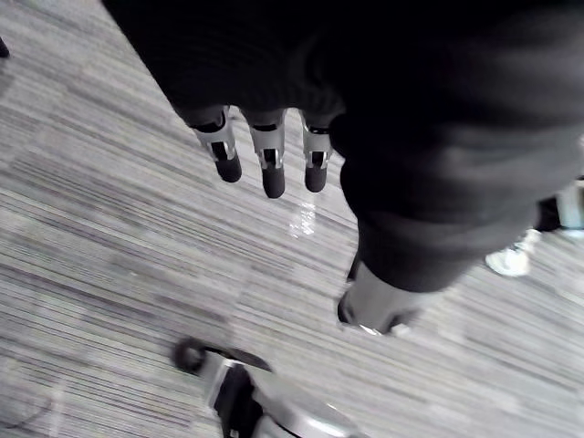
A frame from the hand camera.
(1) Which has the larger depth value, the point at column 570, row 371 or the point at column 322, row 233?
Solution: The point at column 570, row 371.
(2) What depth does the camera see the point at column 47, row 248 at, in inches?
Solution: Roughly 19.0 inches.
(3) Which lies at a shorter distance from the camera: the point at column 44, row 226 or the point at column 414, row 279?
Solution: The point at column 414, row 279.
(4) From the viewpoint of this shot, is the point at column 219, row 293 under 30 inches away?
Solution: Yep.
